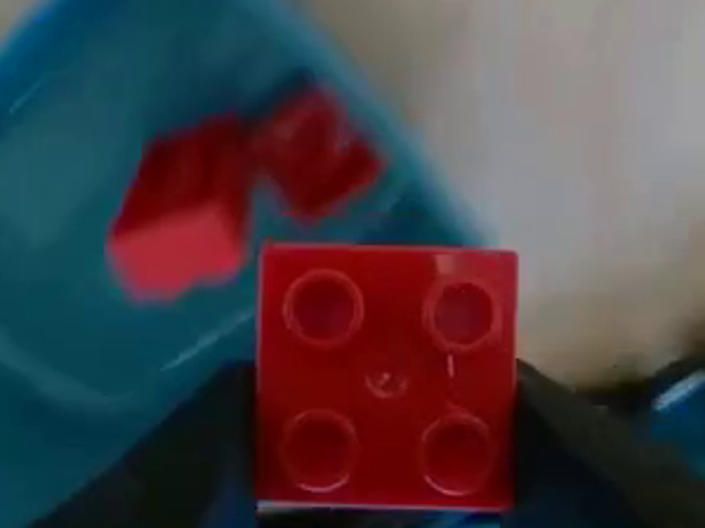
**Question:** Report the depth value at the spot at pixel (x=647, y=102). Give it in centimeters.
**Answer:** 26.2 centimeters

**Question:** I'm trying to figure out if the spot at pixel (x=88, y=38) or the spot at pixel (x=574, y=375) is closer to the camera. Which?
**Answer:** the spot at pixel (x=88, y=38)

**Question:** how far is it the spot at pixel (x=574, y=375) to the spot at pixel (x=29, y=441)
Give it in centimeters.
**Answer:** 22.8 centimeters

**Question:** From the camera's viewpoint, is the spot at pixel (x=677, y=286) closer in than the spot at pixel (x=597, y=76)? Return a boolean.
**Answer:** false

**Question:** Check whether the distance from the camera to the spot at pixel (x=15, y=206) is below 40 centimeters. Return a boolean.
**Answer:** true

